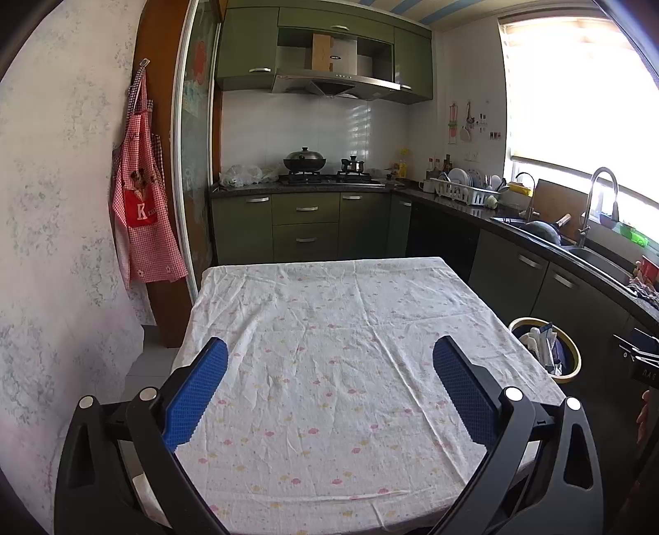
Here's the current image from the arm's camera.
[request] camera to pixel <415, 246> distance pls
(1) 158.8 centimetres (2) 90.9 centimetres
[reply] 1
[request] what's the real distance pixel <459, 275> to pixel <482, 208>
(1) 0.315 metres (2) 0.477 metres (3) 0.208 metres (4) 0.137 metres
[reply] 2
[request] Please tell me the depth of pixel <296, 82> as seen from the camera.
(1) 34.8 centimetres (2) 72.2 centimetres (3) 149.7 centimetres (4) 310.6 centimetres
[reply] 3
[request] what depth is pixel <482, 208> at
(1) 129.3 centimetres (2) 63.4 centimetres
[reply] 1
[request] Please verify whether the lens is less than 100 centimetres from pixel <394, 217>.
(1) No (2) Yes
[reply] 1
